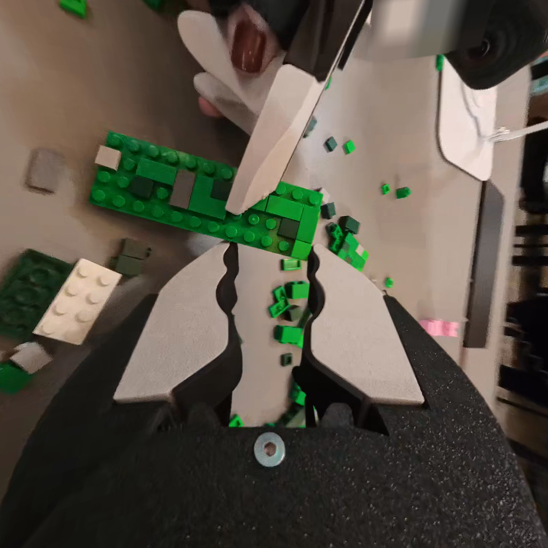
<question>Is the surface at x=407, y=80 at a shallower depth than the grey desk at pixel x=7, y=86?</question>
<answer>No</answer>
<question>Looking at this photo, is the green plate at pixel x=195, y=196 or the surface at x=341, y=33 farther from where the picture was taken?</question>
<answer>The green plate at pixel x=195, y=196</answer>
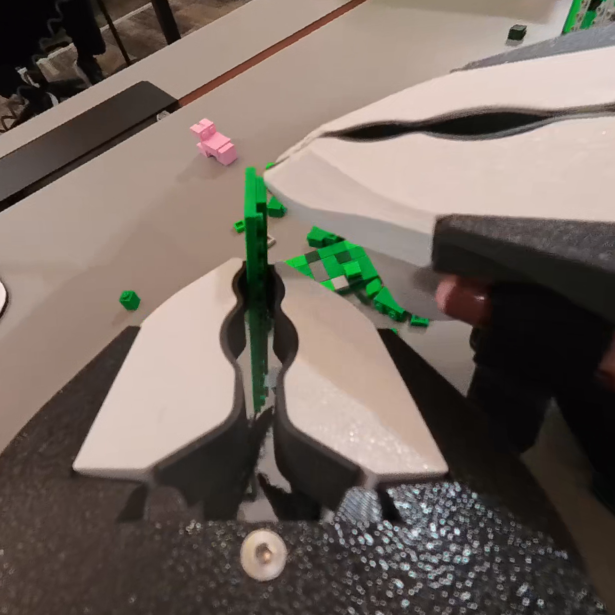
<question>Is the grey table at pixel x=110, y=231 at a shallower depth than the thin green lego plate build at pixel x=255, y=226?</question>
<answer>No</answer>
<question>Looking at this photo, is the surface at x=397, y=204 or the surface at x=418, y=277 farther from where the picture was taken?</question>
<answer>The surface at x=418, y=277</answer>
